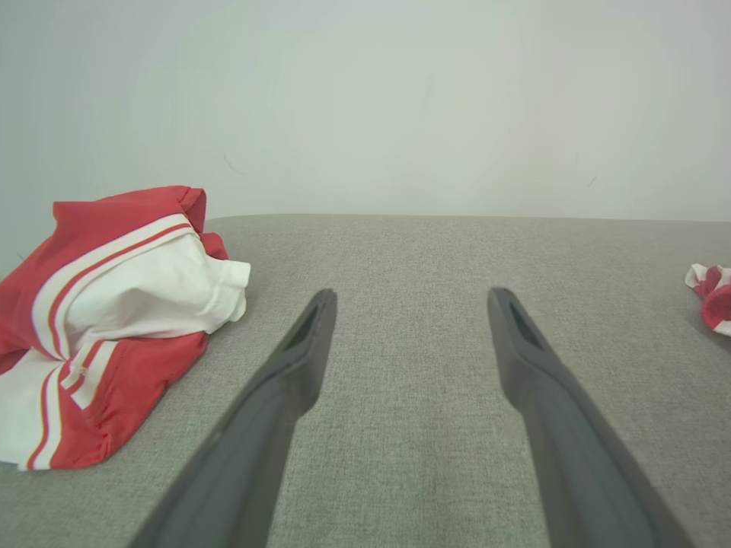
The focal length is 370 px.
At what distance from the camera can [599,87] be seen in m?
0.512

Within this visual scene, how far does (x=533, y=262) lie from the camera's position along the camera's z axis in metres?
0.328

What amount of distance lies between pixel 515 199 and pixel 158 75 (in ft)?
1.923

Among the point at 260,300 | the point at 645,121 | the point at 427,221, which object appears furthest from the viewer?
the point at 645,121

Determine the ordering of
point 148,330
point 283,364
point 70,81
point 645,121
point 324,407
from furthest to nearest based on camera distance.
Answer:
point 70,81 > point 645,121 > point 148,330 > point 324,407 > point 283,364

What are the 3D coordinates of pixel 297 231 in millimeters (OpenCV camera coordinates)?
(-76, -48, 433)

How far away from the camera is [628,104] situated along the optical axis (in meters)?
0.514

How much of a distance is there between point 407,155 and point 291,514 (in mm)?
529

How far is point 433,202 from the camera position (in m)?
0.624

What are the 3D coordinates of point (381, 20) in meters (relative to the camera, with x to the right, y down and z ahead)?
(0.023, -0.349, 0.516)

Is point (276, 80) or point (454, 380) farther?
point (276, 80)

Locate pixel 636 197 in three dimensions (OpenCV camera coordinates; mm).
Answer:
(451, -130, 573)

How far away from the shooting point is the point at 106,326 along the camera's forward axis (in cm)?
23.7

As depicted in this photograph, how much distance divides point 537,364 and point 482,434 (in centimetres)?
13.9

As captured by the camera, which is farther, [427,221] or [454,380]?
[427,221]

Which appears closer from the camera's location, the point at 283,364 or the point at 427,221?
the point at 283,364

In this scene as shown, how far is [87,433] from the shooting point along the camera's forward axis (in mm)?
210

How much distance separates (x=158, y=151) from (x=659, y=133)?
79.6 cm

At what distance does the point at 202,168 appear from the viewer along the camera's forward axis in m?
0.646

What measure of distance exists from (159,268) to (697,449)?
332mm

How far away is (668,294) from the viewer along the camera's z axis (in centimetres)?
27.5

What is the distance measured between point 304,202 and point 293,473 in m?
0.516

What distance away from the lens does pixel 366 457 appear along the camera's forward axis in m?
0.192
